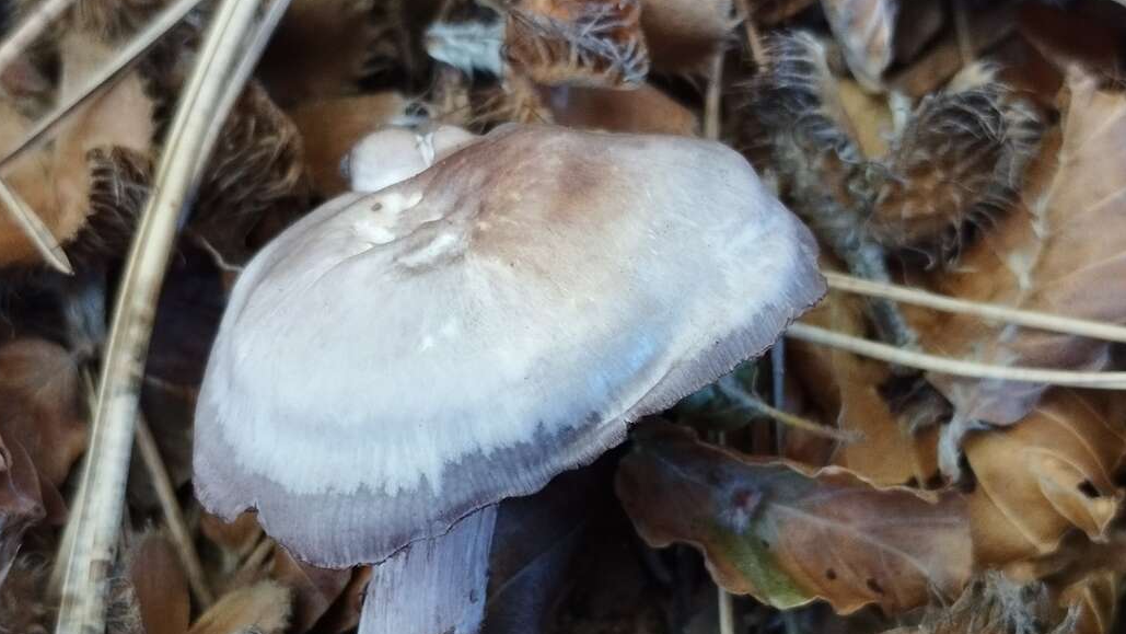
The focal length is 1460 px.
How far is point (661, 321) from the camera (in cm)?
11.8
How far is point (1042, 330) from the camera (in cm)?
14.6
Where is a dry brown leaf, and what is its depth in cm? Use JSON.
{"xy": [1063, 257], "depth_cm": 14.7}
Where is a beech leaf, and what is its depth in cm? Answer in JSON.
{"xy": [797, 527], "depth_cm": 14.8}
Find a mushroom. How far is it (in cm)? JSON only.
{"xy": [472, 394], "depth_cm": 11.6}
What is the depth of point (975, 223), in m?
0.15
